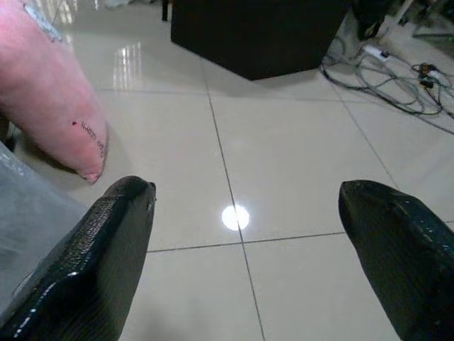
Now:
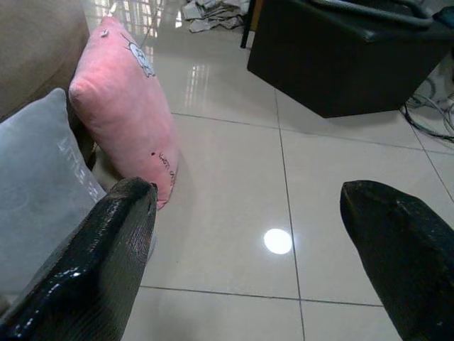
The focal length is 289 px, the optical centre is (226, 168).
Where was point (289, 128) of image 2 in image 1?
[218, 93]
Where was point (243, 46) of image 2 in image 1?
[165, 19]
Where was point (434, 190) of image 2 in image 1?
[352, 133]
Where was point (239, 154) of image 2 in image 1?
[171, 122]
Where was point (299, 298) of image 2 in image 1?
[241, 242]
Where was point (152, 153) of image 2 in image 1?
[73, 123]
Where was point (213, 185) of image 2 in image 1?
[147, 153]
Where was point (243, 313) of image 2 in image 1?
[190, 264]
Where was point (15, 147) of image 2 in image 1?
out of view
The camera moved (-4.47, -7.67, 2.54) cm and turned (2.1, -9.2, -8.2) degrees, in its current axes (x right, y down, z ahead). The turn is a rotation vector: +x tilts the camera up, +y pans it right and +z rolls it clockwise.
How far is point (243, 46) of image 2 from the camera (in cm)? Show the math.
Match in image 1: (165, 19)
Lens distortion: small
Without the rotation = (165, 19) rotated by (-2.1, 9.2, 8.2) degrees = (233, 31)
Disparity in y = 31 - 46 = -15 px
Pixels from centre = 31 - 168 = -137 px
Depth = (focal length × move down - pixels from centre × move ahead) / disparity = (289 × (-7.67) - (-137) × 2.54) / (-15) = (-2216.63 - (-347.98)) / (-15) = -1868.65 / (-15) = 124.6 cm
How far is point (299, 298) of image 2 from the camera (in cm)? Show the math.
Match in image 1: (241, 242)
Lens distortion: small
Without the rotation = (241, 242) rotated by (-2.1, 9.2, 8.2) degrees = (277, 260)
Disparity in y = 260 - 298 = -38 px
Pixels from centre = 260 - 168 = 92 px
Depth = (focal length × move down - pixels from centre × move ahead) / disparity = (289 × (-7.67) - 92 × 2.54) / (-38) = (-2216.63 - 233.68) / (-38) = -2450.31 / (-38) = 64.5 cm
